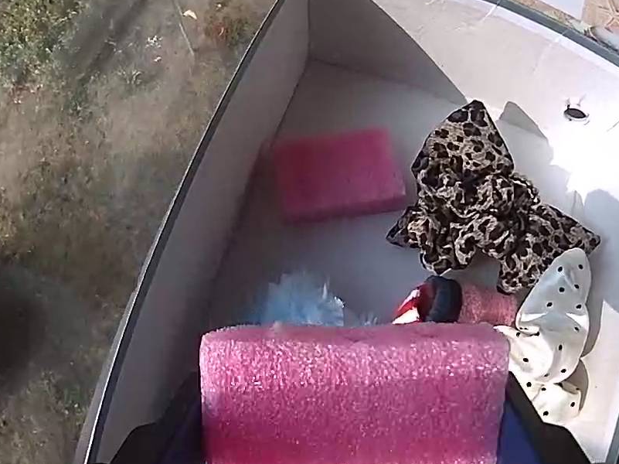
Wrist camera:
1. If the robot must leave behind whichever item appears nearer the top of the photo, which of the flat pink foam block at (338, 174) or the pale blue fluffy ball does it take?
the pale blue fluffy ball
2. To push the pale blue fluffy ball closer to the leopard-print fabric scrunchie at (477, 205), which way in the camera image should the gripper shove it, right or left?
right
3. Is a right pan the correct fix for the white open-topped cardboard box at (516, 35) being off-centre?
yes
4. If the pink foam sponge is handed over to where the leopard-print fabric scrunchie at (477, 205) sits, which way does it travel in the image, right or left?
right
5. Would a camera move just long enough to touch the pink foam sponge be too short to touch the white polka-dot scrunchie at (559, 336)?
yes
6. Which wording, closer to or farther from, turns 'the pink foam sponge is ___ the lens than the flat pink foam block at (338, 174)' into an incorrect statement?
farther from
